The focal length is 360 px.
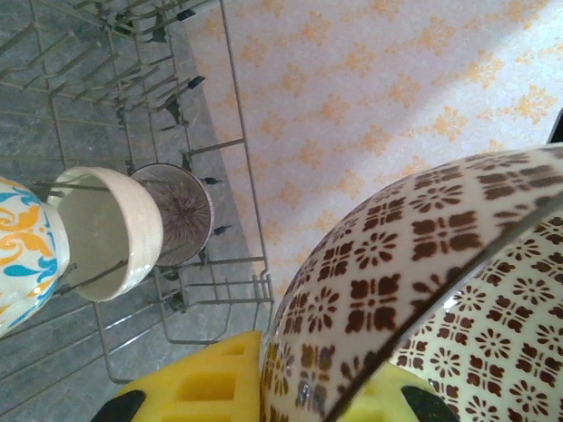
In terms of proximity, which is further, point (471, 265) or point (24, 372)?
point (24, 372)

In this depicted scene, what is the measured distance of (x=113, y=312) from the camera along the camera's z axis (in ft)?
1.34

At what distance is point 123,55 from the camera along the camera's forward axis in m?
0.48

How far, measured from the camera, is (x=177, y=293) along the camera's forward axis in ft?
1.69

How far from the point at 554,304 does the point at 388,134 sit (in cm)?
55.1

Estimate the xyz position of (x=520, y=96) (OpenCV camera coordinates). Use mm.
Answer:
(376, -180, 561)

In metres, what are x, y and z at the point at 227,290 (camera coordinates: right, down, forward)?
(-0.096, 0.142, 0.632)

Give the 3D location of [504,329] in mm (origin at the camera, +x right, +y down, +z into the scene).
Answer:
(83, 44, 132)

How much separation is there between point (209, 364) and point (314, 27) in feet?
2.18

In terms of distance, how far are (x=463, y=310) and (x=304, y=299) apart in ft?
0.35

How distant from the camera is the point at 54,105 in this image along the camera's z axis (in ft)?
1.23

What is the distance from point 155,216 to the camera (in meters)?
0.30

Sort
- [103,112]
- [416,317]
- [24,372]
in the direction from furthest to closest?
1. [103,112]
2. [24,372]
3. [416,317]

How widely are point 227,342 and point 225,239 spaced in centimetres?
58.5

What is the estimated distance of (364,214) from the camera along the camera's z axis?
0.227 ft

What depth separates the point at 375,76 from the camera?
2.034 ft

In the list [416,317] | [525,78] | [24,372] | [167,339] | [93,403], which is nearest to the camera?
[416,317]

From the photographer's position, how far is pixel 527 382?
0.13 m

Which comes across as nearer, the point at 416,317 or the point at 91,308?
the point at 416,317

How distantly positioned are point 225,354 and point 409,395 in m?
0.04

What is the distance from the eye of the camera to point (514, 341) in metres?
0.13

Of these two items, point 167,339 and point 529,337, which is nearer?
point 529,337

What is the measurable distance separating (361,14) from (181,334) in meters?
0.59
